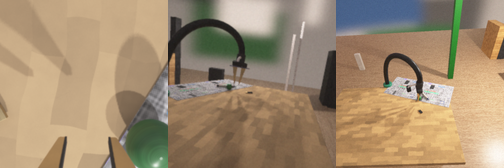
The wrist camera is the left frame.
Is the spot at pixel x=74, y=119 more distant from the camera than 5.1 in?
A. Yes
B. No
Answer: A
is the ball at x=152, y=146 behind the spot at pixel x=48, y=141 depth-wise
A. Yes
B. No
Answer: B
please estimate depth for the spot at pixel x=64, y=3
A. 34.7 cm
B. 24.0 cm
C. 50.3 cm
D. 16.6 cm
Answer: D
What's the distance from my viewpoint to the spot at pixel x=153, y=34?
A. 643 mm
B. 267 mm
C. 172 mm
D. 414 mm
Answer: C
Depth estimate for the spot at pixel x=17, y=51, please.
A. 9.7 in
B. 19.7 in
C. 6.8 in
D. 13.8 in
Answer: C
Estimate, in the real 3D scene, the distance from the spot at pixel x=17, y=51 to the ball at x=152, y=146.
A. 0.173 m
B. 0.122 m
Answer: B
